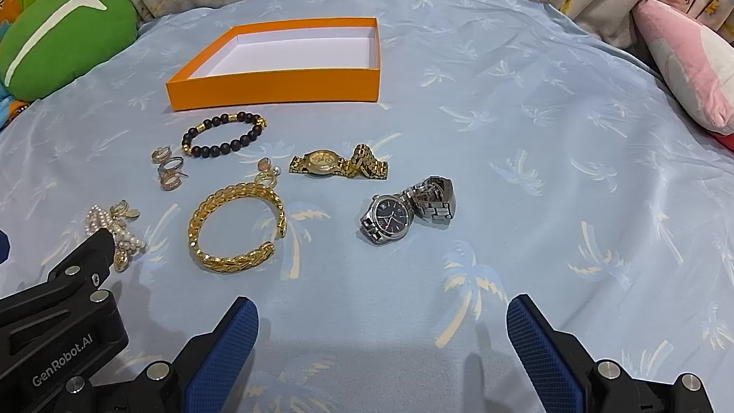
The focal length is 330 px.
Is the breadth of the silver watch @ (386, 220) smaller than 40 mm? Return a boolean. True
which is deeper the silver watch @ (386, 220) or the orange box Comparing how far the silver watch @ (386, 220) and the orange box are from the camera, the farther is the orange box.
Could you tell me how far apart the silver watch @ (386, 220) and the orange box @ (326, 59) really are? No need to be exact. distance from the silver watch @ (386, 220) to the orange box @ (326, 59) is roughly 271 mm
